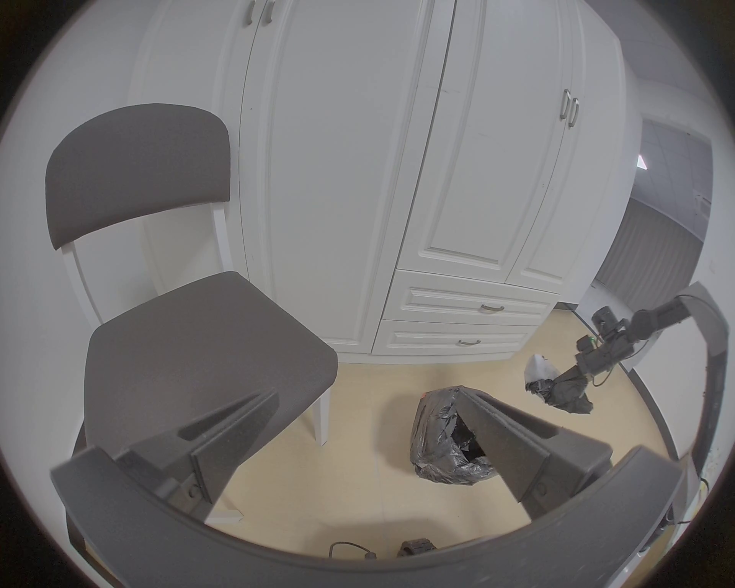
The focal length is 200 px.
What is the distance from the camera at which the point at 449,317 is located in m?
0.658

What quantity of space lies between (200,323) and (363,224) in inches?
15.26

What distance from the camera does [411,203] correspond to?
0.435m

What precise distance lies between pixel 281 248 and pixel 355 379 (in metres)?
0.533

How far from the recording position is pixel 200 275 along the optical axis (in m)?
0.474

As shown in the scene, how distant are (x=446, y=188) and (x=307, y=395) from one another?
492mm

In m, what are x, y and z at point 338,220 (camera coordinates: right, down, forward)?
(-0.068, -0.173, 0.440)

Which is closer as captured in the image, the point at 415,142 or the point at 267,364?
the point at 267,364

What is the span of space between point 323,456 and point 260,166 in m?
0.768

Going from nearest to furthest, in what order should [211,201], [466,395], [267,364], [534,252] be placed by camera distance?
[466,395] → [267,364] → [211,201] → [534,252]

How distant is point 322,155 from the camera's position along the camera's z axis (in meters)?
0.353

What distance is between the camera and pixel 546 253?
0.537 meters

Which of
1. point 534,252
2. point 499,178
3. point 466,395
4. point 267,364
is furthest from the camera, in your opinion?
point 534,252

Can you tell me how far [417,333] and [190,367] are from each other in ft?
2.103

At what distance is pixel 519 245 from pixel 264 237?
0.727 m

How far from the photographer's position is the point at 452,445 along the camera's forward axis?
13.33 inches

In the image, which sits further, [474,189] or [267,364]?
[474,189]

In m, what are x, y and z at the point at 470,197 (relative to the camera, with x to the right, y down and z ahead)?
(0.253, -0.241, 0.426)

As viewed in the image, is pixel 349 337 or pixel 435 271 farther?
pixel 349 337

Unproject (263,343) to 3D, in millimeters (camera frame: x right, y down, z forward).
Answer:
(-154, 72, 268)

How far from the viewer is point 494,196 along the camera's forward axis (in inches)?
16.76

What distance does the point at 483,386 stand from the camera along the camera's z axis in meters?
0.769

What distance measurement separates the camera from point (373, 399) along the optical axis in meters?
0.663
